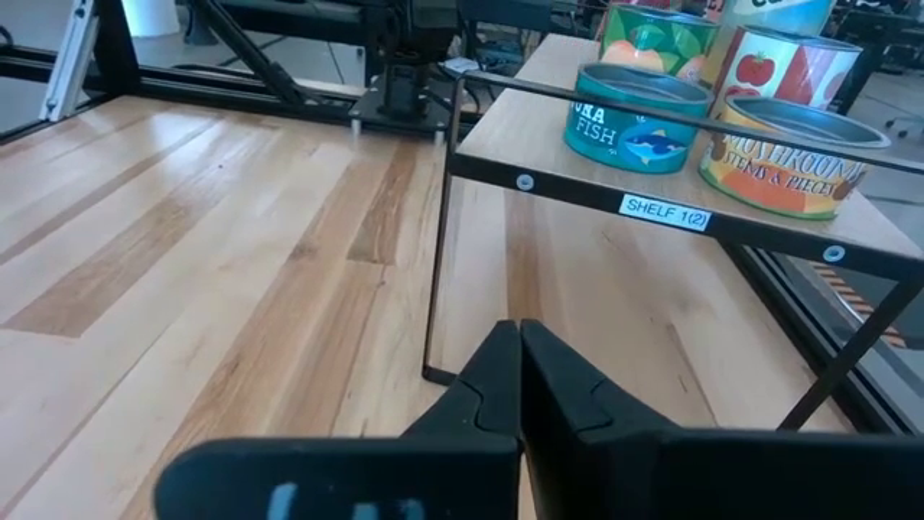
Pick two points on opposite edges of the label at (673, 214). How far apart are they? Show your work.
True size ≈ 3.6 cm
Endpoints: (621, 203), (707, 222)
Size in the image = √((707 - 621)² + (222 - 203)²) = 88 px
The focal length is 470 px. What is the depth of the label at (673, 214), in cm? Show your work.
Depth = focal length · true size / size in the image = 470 · 3.6 / 88 = 19.2 cm
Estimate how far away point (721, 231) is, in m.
0.195
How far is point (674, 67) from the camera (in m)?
0.257
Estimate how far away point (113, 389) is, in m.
0.255
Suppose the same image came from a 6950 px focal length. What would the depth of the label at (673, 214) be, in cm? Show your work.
Depth = focal length · true size / size in the image = 6950 · 3.6 / 88 = 284.3 cm
